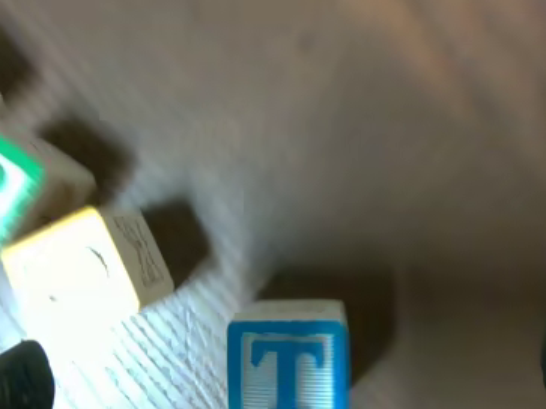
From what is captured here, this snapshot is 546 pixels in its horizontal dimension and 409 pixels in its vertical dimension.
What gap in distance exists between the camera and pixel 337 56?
153mm

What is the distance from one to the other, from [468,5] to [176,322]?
0.14 meters

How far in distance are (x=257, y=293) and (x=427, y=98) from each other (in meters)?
0.08

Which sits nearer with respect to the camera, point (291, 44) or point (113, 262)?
point (113, 262)

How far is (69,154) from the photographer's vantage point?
0.16 m

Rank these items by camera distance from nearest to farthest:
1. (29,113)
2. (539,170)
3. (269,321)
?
(269,321) → (539,170) → (29,113)

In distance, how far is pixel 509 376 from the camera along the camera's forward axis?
143mm

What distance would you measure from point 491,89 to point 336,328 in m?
0.09

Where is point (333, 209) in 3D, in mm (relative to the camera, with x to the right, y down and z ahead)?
(19, 2, 151)

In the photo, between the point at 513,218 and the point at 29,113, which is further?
the point at 29,113

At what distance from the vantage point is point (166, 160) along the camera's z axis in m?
0.16

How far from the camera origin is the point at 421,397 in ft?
0.48

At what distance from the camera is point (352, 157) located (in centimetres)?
15.1

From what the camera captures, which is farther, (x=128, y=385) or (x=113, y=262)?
(x=128, y=385)

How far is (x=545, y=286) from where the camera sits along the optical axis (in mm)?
143

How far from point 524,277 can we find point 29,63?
0.17 meters

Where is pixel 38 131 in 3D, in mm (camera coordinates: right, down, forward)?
(-78, -24, 164)

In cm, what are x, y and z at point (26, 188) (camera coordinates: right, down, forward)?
(-6.6, -0.4, 13.2)

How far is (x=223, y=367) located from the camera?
153mm

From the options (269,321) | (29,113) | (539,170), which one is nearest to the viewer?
(269,321)

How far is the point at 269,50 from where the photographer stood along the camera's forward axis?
0.511ft

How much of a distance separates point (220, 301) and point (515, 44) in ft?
0.40

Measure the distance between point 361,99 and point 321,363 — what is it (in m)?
0.08
